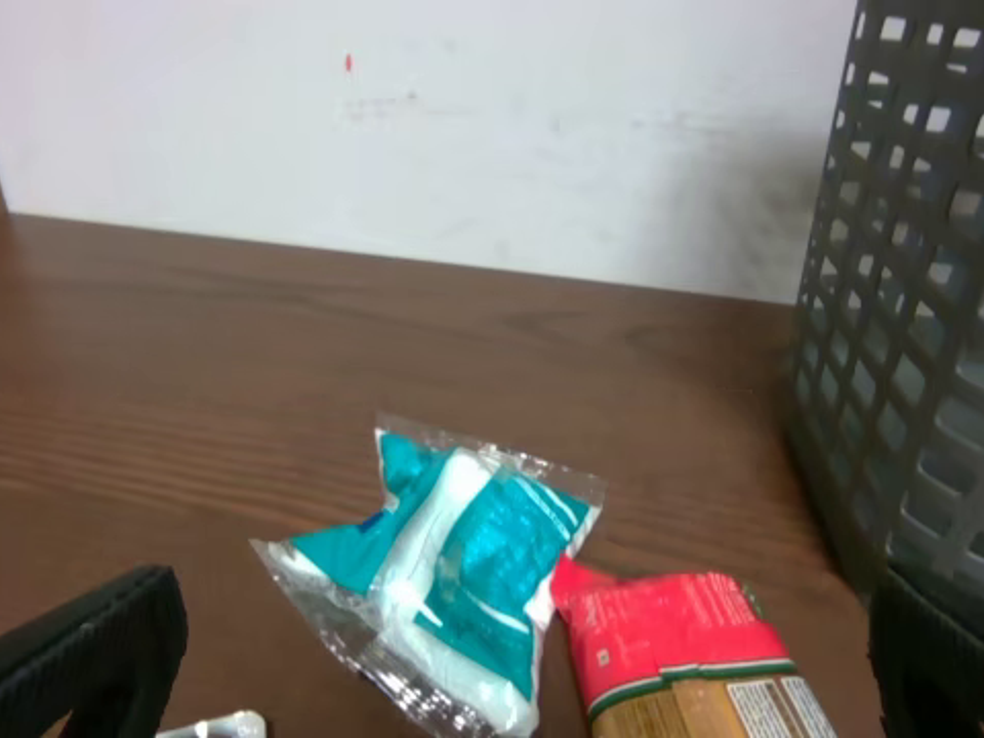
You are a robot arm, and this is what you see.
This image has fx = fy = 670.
1. whats the distance to the blue-and-white pack @ (415, 585) from the gripper fingers
[m] A rough figure will do. Just the number.
0.14
2. Still short of the dark grey lattice basket @ (970, 365) after the jaws advance 0.08 metres straight ahead?
yes
3. Which direction, left or right, aligns the end effector with the dark grey lattice basket @ (970, 365)?
right
